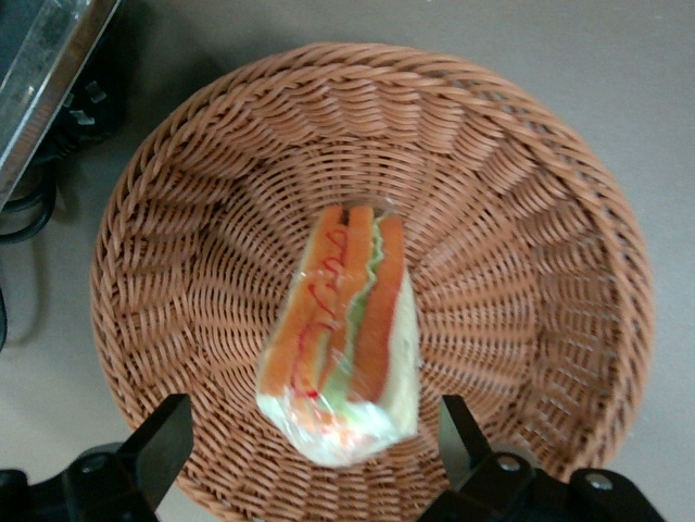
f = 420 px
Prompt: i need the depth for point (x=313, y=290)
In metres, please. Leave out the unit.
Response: 0.177

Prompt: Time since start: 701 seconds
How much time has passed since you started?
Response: 701 seconds.

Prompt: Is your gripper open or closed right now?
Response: It's open.

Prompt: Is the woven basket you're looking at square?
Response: No, it's round.

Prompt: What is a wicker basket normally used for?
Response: It is normally used for holding, storing or carrying things.

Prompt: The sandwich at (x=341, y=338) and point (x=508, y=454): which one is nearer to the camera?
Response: point (x=508, y=454)

